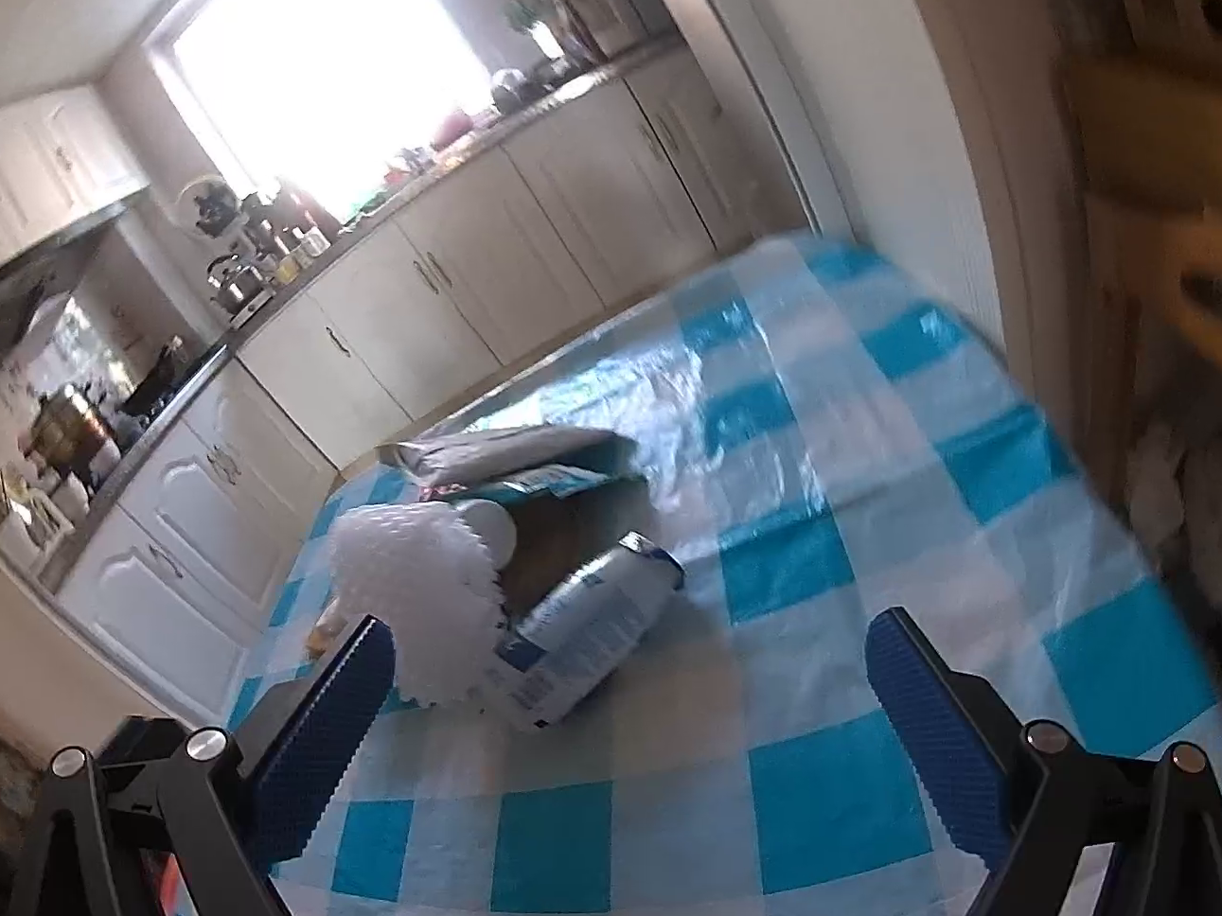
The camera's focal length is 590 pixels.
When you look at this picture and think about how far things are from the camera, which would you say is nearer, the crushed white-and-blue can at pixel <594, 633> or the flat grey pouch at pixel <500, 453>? crushed white-and-blue can
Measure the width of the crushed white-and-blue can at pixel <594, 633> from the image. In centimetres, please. 4.2
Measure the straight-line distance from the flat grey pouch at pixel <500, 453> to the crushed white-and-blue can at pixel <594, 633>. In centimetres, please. 14.1
